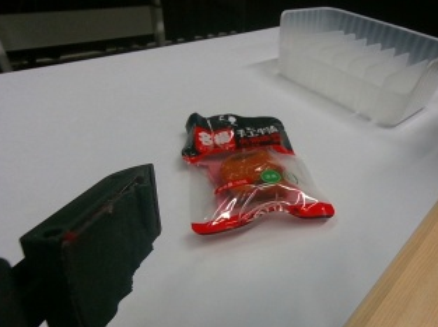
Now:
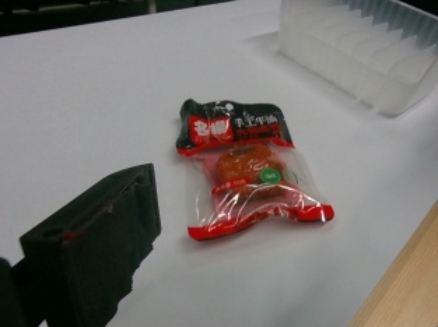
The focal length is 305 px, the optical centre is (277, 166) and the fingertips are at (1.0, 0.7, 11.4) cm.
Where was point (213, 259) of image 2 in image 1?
[217, 254]
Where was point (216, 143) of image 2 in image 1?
[219, 150]
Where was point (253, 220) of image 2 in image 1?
[256, 216]
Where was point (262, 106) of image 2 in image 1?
[263, 119]
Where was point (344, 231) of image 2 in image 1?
[346, 228]
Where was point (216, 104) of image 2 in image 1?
[219, 117]
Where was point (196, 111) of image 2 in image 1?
[201, 123]
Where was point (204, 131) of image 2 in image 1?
[208, 141]
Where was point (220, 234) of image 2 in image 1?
[223, 229]
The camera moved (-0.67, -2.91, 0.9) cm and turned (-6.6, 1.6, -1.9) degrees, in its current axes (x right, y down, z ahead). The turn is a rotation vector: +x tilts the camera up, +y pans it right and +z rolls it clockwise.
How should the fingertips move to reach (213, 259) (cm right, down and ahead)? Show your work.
In image 1: (217, 254)
Lens distortion: small
With the camera's turn undone = (217, 254) rotated by (6.6, -1.6, 1.9) degrees = (207, 215)
Disparity in y = 215 - 259 = -44 px
Pixels from centre = 215 - 166 = 49 px
Depth = (focal length * move down - pixels from centre * move ahead) / disparity = (305 * (-2.91) - 49 * 0.9) / (-44) = (-887.55 - 44.1) / (-44) = -931.65 / (-44) = 21.2 cm
Right of the camera = (x - centre x) * depth / focal length = (213 - 277) * 21.2 / 305 = -4.4 cm
Down from the camera = (y - centre y) * depth / focal length = (259 - 166) * 21.2 / 305 = 6.5 cm
Offset = (right, down, depth) - fingertips = (-4.4, 6.5, 21.2) - (1.0, 0.7, 11.4) = (-5.4, 5.8, 9.8) cm
If I closed now, would that point be between the fingertips? no
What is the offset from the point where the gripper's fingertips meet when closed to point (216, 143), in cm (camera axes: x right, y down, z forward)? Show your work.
In image 1: (219, 150)
Lens distortion: small
With the camera's turn undone = (219, 150) rotated by (6.6, -1.6, 1.9) degrees = (210, 112)
Disparity in y = 112 - 143 = -31 px
Pixels from centre = 112 - 166 = -54 px
Depth = (focal length * move down - pixels from centre * move ahead) / disparity = (305 * (-2.91) - (-54) * 0.9) / (-31) = (-887.55 - (-48.6)) / (-31) = -838.95 / (-31) = 27.1 cm
Right of the camera = (x - centre x) * depth / focal length = (216 - 277) * 27.1 / 305 = -5.4 cm
Down from the camera = (y - centre y) * depth / focal length = (143 - 166) * 27.1 / 305 = -2.0 cm
Offset = (right, down, depth) - fingertips = (-5.4, -2.0, 27.1) - (1.0, 0.7, 11.4) = (-6.4, -2.7, 15.7) cm
If I closed now, would that point be between the fingertips? no
